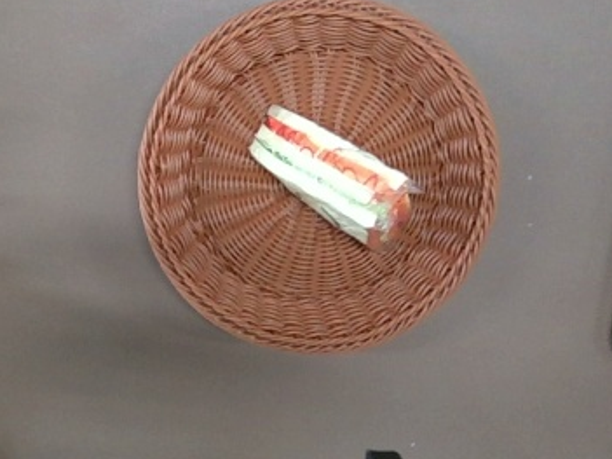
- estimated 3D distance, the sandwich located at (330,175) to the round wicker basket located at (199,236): 14.5 centimetres
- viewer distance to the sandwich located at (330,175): 51.7 centimetres
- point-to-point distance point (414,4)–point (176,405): 42.6 centimetres
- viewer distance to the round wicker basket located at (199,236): 59.7 centimetres
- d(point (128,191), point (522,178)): 35.4 centimetres
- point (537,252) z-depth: 64.7 centimetres
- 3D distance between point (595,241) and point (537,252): 5.2 centimetres
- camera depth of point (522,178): 63.2 centimetres
